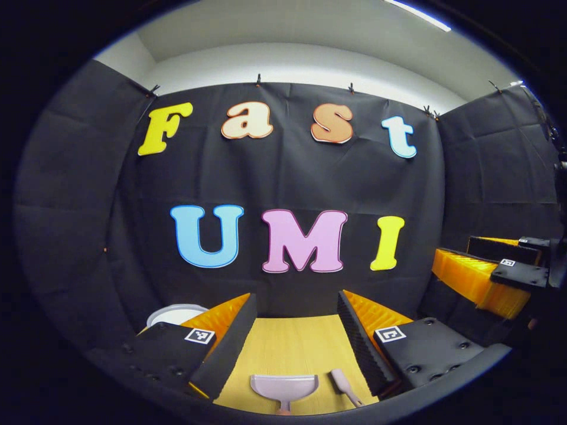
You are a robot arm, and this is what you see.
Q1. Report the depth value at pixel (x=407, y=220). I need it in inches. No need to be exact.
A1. 25 in

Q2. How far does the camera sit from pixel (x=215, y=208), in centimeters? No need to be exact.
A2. 61 cm

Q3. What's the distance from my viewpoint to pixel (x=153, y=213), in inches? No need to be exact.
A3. 24 in

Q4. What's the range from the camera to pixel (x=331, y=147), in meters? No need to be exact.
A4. 0.62 m

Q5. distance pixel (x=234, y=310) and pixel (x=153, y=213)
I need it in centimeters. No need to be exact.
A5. 70 cm

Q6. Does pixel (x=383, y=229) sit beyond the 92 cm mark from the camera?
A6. no

